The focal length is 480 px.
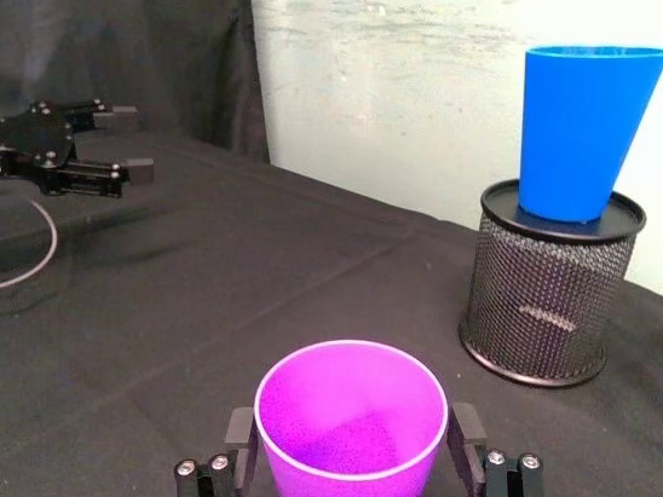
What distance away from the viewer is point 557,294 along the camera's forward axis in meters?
0.251

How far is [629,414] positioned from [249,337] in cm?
22.8

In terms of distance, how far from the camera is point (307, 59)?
939 mm

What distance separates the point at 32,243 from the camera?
1.450 ft

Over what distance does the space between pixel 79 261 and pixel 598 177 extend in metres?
0.399

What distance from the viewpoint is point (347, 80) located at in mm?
890

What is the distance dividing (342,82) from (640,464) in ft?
2.618

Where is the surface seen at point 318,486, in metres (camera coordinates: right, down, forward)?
(-0.003, 0.064, 0.125)

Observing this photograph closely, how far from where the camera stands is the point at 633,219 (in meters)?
0.256

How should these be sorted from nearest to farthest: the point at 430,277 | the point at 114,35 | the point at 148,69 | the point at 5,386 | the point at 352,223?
the point at 5,386 → the point at 430,277 → the point at 352,223 → the point at 114,35 → the point at 148,69

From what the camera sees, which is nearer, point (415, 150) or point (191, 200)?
point (191, 200)

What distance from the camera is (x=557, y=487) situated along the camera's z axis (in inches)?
8.57

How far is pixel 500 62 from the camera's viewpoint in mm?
685

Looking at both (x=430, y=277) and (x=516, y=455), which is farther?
(x=430, y=277)

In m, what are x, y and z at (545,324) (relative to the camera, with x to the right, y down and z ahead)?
(0.117, 0.042, 0.262)

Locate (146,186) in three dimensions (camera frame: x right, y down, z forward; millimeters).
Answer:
(-229, -77, 587)

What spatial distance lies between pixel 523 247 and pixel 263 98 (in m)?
0.921

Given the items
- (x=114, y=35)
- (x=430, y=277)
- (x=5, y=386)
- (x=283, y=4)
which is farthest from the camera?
(x=283, y=4)

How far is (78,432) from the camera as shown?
24.7cm

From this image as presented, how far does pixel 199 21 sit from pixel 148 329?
721 mm

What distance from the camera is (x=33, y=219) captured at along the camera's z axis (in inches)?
19.38

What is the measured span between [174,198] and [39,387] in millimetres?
305

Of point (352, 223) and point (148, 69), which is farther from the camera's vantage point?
point (148, 69)
